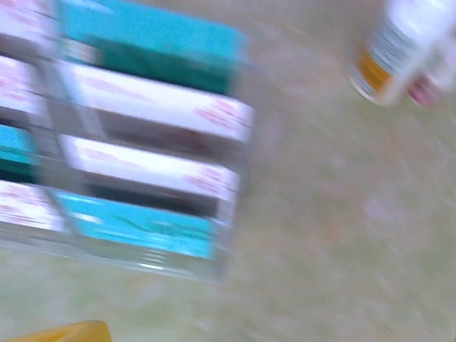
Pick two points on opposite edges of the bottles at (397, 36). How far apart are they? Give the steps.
True size ≈ 4.5 cm
Opposite edges: (377, 24), (432, 58)
Size in the image = √((432 - 377)² + (58 - 24)²) = 65 px
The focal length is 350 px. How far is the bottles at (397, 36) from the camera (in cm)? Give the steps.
Depth = focal length · true size / size in the image = 350 · 4.5 / 65 = 24.2 cm
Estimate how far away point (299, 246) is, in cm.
25.3
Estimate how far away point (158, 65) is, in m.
0.170
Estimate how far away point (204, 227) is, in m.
0.200
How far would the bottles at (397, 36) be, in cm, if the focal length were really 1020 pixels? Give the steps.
Depth = focal length · true size / size in the image = 1020 · 4.5 / 65 = 70.6 cm
